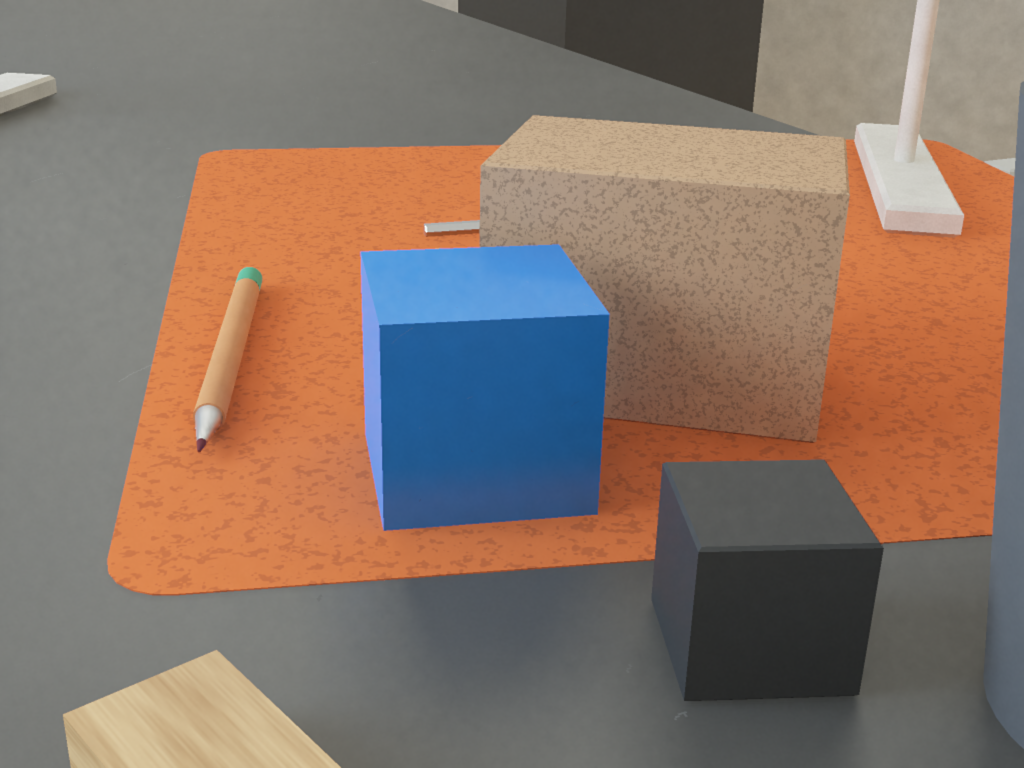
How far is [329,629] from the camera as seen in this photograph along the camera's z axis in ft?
0.82

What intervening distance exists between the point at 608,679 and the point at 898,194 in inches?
13.38

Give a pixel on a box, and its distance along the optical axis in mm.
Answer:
(689, 260), 317 mm

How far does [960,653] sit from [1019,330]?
0.252 feet

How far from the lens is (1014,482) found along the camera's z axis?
209 millimetres

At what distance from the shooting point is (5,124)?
64.8cm

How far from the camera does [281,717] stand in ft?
0.66

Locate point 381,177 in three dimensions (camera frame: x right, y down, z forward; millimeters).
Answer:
(-59, -94, 567)

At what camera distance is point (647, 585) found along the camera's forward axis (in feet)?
0.87

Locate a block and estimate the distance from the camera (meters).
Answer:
[482,385], 0.273 meters

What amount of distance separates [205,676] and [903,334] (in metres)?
0.27

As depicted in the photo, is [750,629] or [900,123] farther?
[900,123]

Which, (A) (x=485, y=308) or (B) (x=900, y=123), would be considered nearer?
(A) (x=485, y=308)

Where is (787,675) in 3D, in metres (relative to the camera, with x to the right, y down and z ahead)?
(0.051, 0.053, 0.230)

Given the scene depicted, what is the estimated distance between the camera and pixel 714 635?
0.23 metres

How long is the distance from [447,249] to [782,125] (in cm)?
42.8

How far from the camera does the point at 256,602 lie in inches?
10.11

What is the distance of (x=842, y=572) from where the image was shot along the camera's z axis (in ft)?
0.73

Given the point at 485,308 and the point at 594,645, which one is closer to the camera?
the point at 594,645
